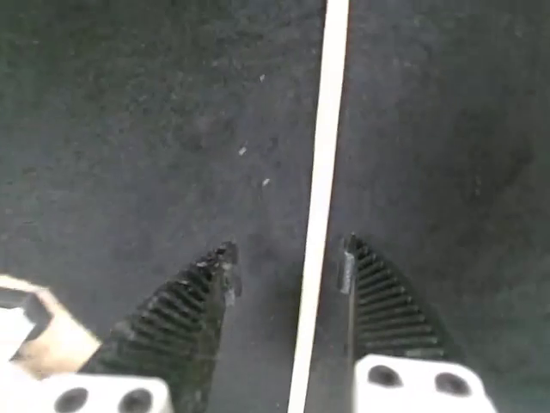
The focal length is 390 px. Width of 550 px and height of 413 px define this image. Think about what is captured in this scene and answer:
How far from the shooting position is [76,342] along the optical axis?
15.3cm

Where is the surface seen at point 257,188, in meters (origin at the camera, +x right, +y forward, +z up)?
(-0.004, 0.125, 0.004)

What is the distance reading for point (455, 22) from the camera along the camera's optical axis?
10.4 centimetres

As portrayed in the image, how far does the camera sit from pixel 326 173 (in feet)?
0.41

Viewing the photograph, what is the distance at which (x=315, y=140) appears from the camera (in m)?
0.12

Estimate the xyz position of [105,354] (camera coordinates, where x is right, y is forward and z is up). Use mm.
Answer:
(-36, 85, -33)

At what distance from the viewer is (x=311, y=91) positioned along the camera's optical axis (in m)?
0.11

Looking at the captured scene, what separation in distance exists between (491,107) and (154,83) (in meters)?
0.10

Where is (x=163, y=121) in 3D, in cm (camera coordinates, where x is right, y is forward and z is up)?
(-3.1, 11.5, 2.3)

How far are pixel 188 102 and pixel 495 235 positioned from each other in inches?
4.37

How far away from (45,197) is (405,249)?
121 millimetres

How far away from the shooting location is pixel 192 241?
5.25 inches

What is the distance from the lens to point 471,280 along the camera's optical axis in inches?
5.65

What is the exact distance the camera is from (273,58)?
0.354ft

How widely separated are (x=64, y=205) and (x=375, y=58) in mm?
105

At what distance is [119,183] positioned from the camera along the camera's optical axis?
4.86 inches

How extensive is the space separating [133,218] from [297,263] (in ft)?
0.19

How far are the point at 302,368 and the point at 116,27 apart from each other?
0.14 metres
